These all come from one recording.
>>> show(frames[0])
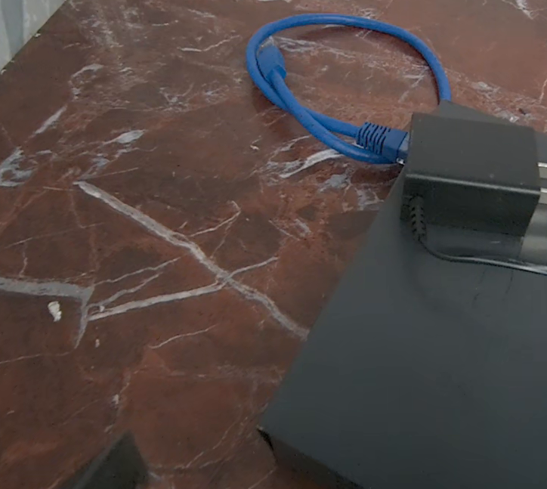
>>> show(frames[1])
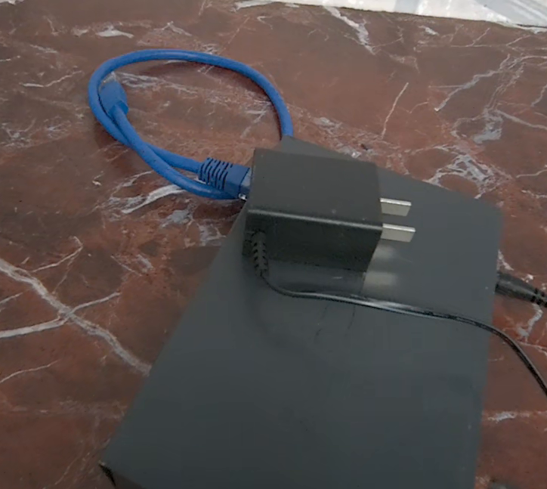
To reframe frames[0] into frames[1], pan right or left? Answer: right
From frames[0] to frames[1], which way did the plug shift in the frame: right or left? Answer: left
